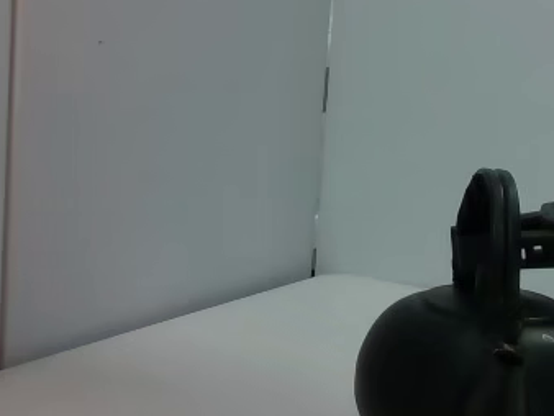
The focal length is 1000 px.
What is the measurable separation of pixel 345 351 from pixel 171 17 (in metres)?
0.278

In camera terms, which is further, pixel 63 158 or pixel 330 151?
pixel 330 151

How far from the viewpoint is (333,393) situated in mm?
629

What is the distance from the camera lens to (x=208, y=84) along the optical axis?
31.38 inches

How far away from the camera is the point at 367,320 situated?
817 millimetres

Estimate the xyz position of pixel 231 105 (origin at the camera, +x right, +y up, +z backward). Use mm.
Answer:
(-37, 85, -828)

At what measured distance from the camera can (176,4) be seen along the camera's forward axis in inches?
29.46

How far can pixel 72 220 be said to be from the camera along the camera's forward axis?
68.6 centimetres

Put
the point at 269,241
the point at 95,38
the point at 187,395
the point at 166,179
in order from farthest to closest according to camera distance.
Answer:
the point at 269,241 > the point at 166,179 > the point at 95,38 > the point at 187,395

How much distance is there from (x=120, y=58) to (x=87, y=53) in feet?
0.107

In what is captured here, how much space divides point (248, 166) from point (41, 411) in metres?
0.340

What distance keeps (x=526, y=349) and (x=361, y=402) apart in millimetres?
93

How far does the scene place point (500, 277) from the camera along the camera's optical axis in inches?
18.00

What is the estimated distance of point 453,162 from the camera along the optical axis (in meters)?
0.914

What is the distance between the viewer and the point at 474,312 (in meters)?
0.481

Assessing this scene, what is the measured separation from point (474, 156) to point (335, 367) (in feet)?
0.994

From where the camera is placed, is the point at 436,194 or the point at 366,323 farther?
the point at 436,194

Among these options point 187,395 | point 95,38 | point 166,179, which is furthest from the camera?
point 166,179

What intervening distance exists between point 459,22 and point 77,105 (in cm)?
38.4

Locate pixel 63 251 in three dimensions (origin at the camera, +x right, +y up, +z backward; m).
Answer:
(-0.143, -0.029, -0.683)

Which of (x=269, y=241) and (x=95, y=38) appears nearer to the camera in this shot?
(x=95, y=38)

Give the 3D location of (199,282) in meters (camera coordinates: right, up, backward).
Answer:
(-0.063, -0.061, -0.824)

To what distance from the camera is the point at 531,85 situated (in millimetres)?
869
